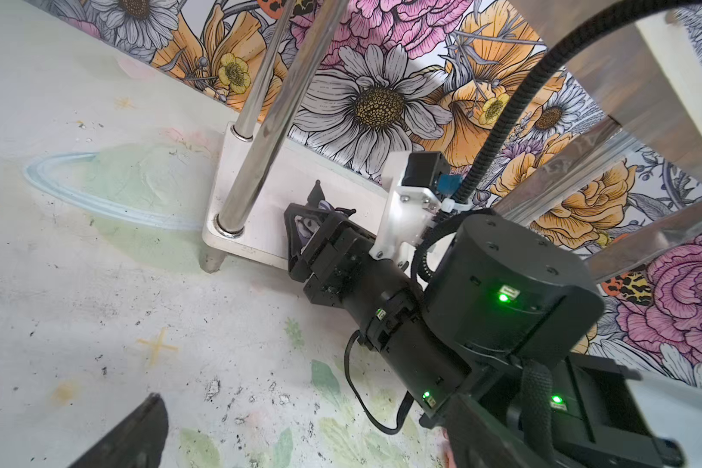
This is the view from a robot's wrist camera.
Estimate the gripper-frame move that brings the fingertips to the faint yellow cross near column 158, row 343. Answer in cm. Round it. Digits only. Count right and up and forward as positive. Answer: (-13, -9, 13)
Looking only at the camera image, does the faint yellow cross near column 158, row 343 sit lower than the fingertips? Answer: no
